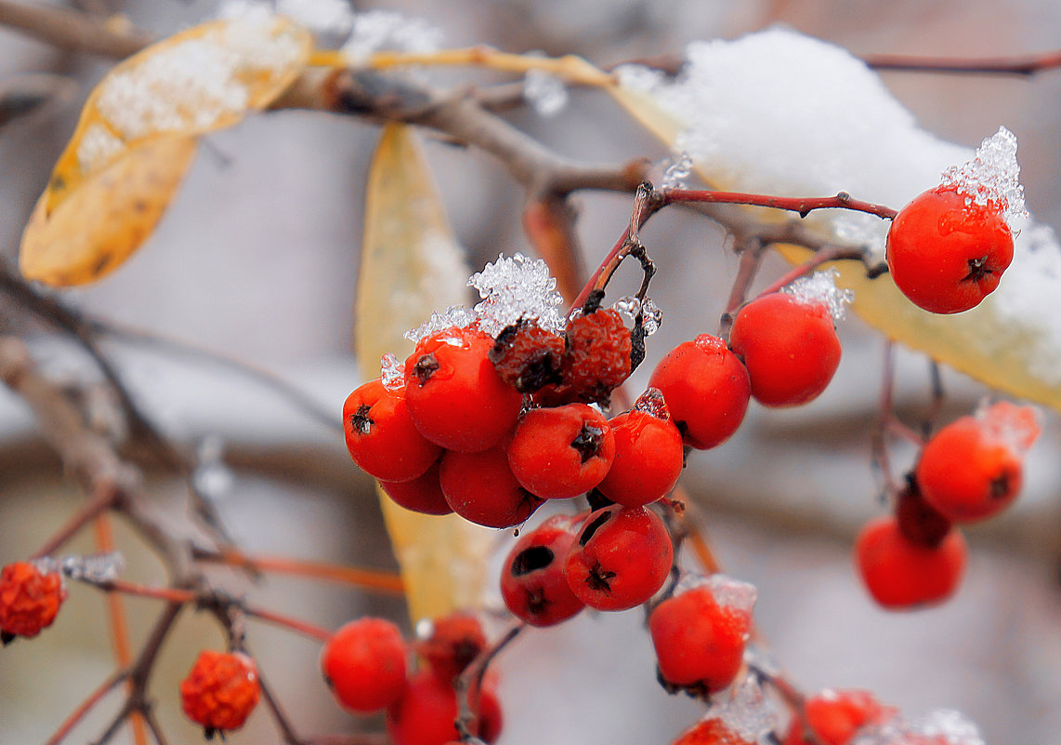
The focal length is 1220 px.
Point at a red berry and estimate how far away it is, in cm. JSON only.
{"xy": [948, 250], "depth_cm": 6.7}
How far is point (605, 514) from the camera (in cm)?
7.2
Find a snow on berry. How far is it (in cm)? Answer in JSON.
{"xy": [992, 178], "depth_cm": 6.8}
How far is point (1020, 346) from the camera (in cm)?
8.4
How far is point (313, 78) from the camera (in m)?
0.103
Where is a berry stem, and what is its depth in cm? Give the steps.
Pixel: (777, 202)
Opposite edges: (662, 195), (896, 210)
Apparent span = sqrt((896 - 662)^2 + (210 - 195)^2) = 234 px
Physical span ≈ 1.3 cm
Depth = focal length * physical span / apparent span = 1220 * 1.3 / 234 = 6.8 cm
